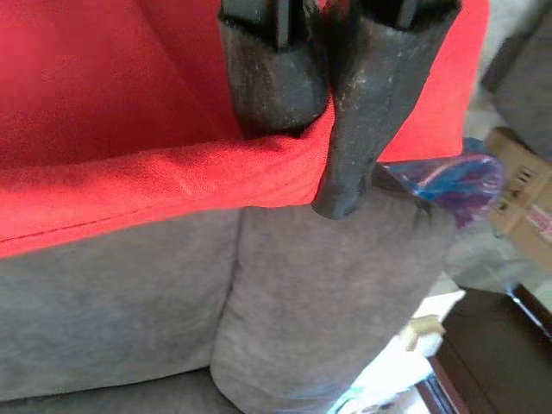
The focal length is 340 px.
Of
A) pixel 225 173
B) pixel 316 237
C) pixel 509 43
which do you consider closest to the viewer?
pixel 225 173

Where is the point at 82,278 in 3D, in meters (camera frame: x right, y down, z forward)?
(-0.254, 0.088, 0.438)

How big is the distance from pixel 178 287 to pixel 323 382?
0.954ft

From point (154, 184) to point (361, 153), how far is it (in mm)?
41

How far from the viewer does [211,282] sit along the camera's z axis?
0.524 m

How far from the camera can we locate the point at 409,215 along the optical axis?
400 mm

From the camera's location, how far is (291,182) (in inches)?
2.73

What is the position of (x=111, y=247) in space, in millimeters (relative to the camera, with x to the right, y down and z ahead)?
(-210, 47, 428)

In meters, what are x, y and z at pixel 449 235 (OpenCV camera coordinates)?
(0.211, 0.030, 0.416)

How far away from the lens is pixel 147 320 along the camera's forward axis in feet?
1.724

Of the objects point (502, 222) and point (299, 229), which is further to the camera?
point (502, 222)

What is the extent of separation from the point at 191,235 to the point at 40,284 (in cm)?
19.6

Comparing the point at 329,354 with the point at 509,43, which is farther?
the point at 509,43

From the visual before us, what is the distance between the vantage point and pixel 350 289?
0.409 meters

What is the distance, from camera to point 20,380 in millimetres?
555

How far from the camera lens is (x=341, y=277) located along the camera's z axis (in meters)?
0.400

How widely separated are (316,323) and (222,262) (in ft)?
0.529

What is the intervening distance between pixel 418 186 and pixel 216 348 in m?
0.545

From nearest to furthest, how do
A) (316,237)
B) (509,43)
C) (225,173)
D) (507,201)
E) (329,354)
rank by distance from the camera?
(225,173)
(316,237)
(329,354)
(509,43)
(507,201)

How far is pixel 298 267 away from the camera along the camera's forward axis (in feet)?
1.329

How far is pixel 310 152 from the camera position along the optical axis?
65 millimetres

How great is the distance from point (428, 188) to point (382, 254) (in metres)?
0.501

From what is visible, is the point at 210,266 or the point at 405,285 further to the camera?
the point at 210,266
